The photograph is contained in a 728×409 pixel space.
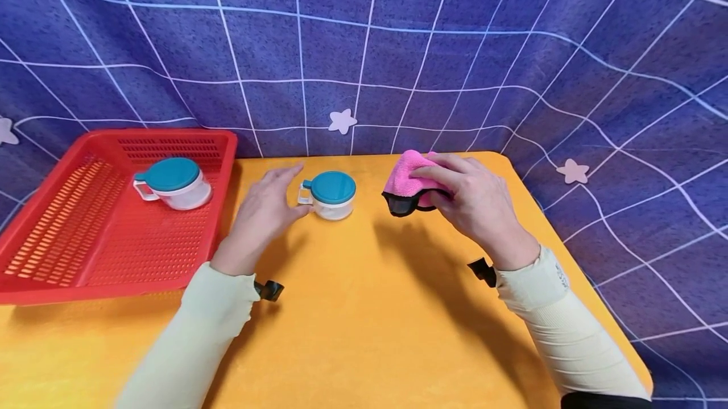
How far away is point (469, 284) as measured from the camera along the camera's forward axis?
49.6cm

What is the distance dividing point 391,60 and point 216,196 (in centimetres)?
38.8

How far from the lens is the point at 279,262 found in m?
0.483

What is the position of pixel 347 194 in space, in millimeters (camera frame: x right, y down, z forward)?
(-43, -19, 495)

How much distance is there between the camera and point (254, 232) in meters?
0.335

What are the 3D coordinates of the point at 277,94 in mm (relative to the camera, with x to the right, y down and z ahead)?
(-171, -225, 499)

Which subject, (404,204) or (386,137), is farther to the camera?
(386,137)

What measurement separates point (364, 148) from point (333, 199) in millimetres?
234

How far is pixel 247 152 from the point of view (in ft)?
2.023

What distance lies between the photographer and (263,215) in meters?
0.352

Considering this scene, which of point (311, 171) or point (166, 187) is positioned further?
point (311, 171)

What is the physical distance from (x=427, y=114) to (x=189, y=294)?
1.776 feet

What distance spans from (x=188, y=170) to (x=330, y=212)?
0.877ft

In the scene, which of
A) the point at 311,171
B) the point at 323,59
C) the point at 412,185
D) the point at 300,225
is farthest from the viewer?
the point at 311,171

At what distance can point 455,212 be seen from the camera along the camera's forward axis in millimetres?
325

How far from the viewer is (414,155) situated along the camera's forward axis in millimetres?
388

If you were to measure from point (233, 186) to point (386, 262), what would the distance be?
1.229 ft

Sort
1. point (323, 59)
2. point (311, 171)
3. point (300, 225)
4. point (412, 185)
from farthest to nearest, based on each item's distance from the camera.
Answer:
point (311, 171), point (300, 225), point (323, 59), point (412, 185)

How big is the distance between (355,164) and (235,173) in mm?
270

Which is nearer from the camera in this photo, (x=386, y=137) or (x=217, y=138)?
(x=217, y=138)

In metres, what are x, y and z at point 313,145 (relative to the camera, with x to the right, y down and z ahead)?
(-0.133, -0.151, 0.622)

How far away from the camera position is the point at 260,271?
470 millimetres

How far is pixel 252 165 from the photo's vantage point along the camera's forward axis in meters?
0.621
